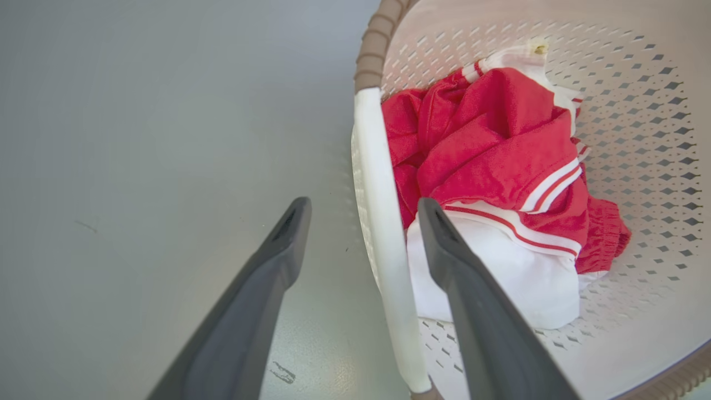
In this photo, of the spot at pixel x=203, y=357 and the spot at pixel x=193, y=66, the more distant one is the spot at pixel x=193, y=66.
In this photo, of the spot at pixel x=498, y=45 and the spot at pixel x=178, y=16, the more distant one is the spot at pixel x=178, y=16.
The spot at pixel x=55, y=185 sits 19.6 cm from the camera.
In camera coordinates, the spot at pixel x=153, y=134 has a depth of 21.3 cm.
The spot at pixel x=236, y=206 sits 22.7 cm from the camera.
Measured point to point, the spot at pixel x=55, y=185 and the spot at pixel x=498, y=45 are 34.3 cm apart.
The actual distance between the spot at pixel x=203, y=357 and the spot at pixel x=178, y=16 is close to 26.9 cm.
